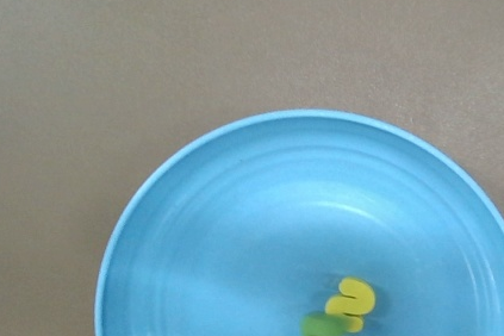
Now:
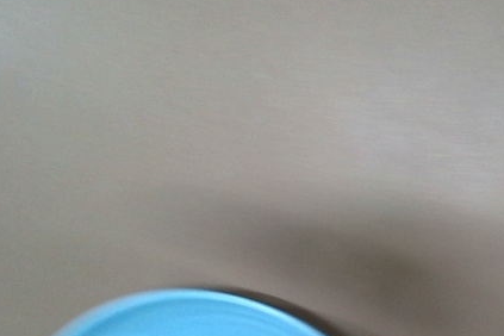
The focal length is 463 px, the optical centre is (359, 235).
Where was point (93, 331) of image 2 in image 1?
[189, 167]
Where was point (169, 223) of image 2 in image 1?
[259, 62]
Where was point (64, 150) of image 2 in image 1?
out of view
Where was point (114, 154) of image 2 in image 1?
out of view
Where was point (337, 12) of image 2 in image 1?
out of view
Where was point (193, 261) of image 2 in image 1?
[284, 102]
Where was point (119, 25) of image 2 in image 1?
out of view
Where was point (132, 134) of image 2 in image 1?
out of view
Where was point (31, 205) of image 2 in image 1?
[106, 52]
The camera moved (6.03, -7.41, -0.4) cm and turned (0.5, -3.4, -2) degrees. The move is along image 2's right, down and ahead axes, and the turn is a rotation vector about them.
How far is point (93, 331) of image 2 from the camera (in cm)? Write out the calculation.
In image 1: (189, 167)
Lens distortion: small
Without the rotation = (189, 167) rotated by (-0.5, 3.4, 2) degrees = (222, 167)
Disparity in y = 167 − 331 = -164 px
Pixels from centre = 167 − 235 = -68 px
Depth = (focal length × move down − pixels from centre × move ahead) / disparity = (463 × (-7.41) − (-68) × (-0.4)) / (-164) = (-3430.83 − 27.2) / (-164) = -3458.03 / (-164) = 21.1 cm
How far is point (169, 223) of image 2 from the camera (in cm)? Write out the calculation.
In image 1: (259, 62)
Lens distortion: small
Without the rotation = (259, 62) rotated by (-0.5, 3.4, 2) degrees = (294, 66)
Disparity in y = 66 − 223 = -157 px
Pixels from centre = 66 − 235 = -169 px
Depth = (focal length × move down − pixels from centre × move ahead) / disparity = (463 × (-7.41) − (-169) × (-0.4)) / (-157) = (-3430.83 − 67.6) / (-157) = -3498.43 / (-157) = 22.3 cm
